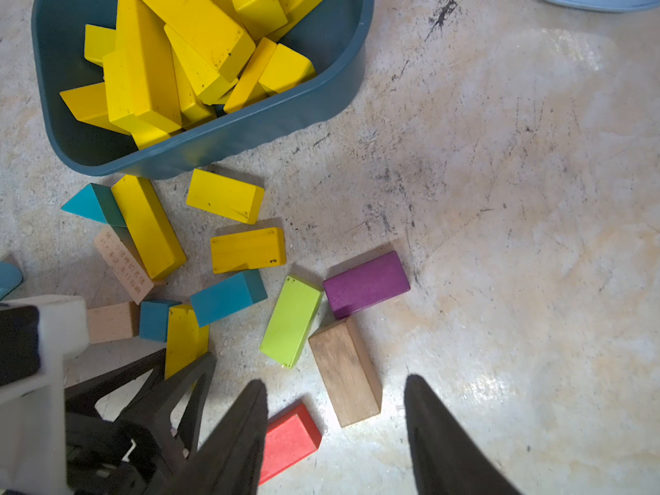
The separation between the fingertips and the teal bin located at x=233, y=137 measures 17.4 cm.
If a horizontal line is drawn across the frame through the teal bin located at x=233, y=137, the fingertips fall below it.
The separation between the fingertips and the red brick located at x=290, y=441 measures 14.8 cm.
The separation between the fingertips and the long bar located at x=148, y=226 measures 22.6 cm.
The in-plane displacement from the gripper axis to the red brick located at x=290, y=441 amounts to 3.3 cm left and 13.0 cm down.
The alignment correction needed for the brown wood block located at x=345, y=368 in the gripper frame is 0.8 cm right and 6.5 cm down.
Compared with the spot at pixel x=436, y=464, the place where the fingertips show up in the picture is higher.
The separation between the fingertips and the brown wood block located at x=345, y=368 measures 9.6 cm.
